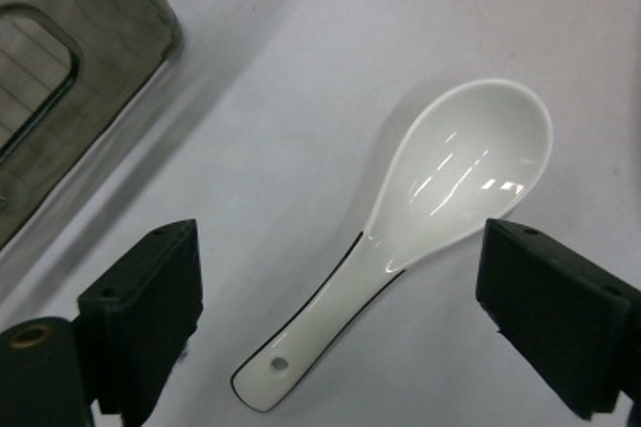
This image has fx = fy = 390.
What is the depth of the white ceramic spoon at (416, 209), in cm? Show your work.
True size ≈ 13.8 cm
Endpoints: (235, 391), (532, 94)
Size in pixels = √((532 - 235)² + (391 - 94)²) = 420 px
Distance = focal length × true size / size in pixels = 390 × 13.8 / 420 = 12.8 cm
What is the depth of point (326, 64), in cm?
14.4
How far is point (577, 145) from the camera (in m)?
0.14
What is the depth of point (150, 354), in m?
0.07
